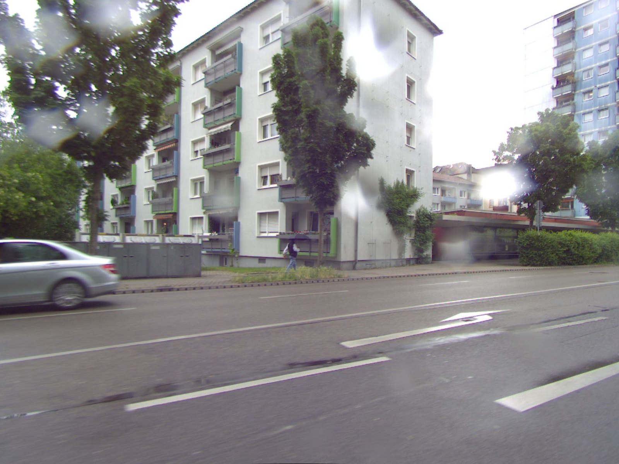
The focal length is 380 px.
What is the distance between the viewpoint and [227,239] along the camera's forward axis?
24253mm

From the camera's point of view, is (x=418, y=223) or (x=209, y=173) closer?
(x=418, y=223)

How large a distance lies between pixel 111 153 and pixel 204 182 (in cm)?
1477

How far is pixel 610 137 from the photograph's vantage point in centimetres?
3338

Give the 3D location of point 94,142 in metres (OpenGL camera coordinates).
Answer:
(-5.94, 2.36, -10.37)

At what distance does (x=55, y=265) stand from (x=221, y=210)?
19742 mm

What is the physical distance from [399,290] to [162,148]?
2779 centimetres

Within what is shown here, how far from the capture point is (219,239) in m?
24.8

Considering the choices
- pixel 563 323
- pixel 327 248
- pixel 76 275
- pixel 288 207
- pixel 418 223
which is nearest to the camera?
pixel 563 323

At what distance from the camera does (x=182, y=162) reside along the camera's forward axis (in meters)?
28.9

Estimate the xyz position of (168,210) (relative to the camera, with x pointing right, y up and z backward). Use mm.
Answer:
(-11072, 1621, -29619)

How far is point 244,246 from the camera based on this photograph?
23.7 metres

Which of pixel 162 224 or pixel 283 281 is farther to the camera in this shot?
pixel 162 224

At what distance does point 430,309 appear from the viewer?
7798mm

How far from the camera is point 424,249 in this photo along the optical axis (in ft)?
84.4

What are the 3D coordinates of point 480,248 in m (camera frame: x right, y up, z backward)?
(13.16, -1.23, -29.76)

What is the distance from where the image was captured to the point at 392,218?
73.2 feet

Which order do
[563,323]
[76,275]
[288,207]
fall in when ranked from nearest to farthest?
1. [563,323]
2. [76,275]
3. [288,207]

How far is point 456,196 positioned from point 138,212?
194 ft

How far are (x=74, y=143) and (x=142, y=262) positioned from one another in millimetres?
4180

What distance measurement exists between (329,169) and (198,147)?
16.3m

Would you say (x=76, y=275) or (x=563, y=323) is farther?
(x=76, y=275)

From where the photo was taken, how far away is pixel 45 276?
24.1 ft
